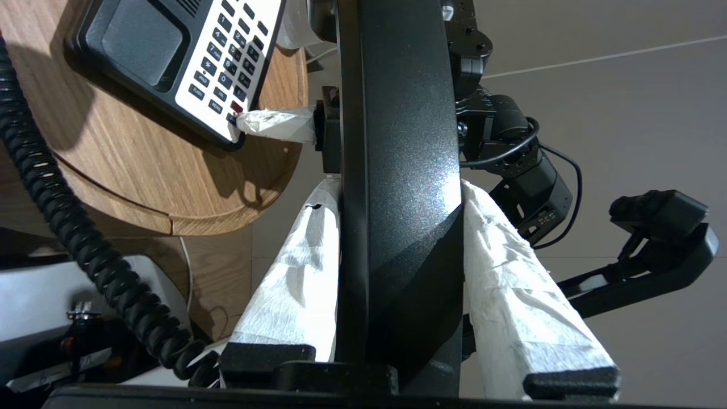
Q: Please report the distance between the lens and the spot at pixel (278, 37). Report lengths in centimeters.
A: Around 47.0 centimeters
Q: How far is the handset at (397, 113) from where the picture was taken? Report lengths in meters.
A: Around 0.097 meters
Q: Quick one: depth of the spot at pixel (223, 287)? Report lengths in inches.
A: Around 48.0 inches
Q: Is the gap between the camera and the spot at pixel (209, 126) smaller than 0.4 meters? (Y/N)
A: Y
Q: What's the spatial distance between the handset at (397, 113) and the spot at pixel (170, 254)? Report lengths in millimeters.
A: Around 1086 millimeters
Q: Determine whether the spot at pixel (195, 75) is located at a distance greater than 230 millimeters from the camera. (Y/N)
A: Y
